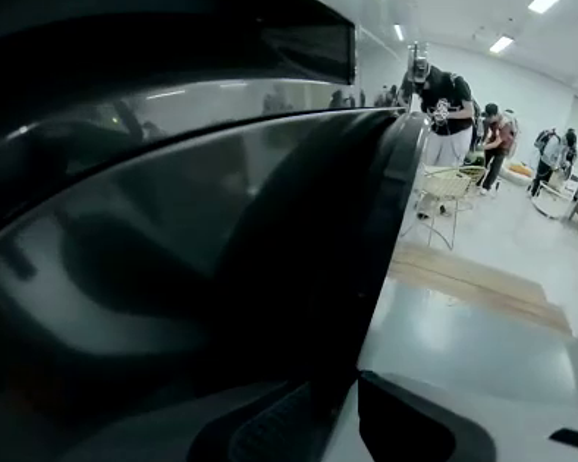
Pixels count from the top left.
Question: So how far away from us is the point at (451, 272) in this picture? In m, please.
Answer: 1.09 m.

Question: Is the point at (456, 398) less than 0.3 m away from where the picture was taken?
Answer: Nope.

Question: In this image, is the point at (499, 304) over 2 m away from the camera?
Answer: Nope.

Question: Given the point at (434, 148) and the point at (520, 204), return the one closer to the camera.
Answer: The point at (434, 148).

